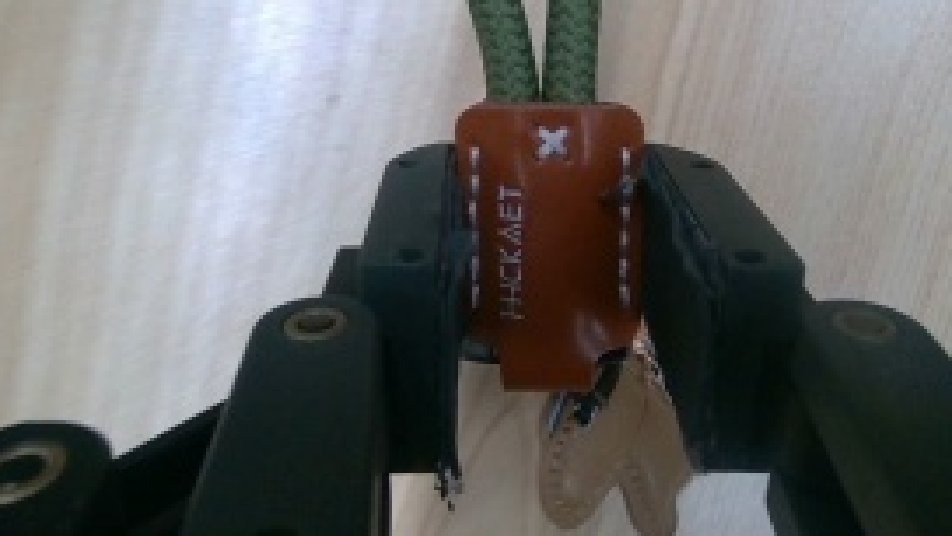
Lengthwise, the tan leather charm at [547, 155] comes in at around 39mm.
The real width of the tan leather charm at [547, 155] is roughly 21mm.
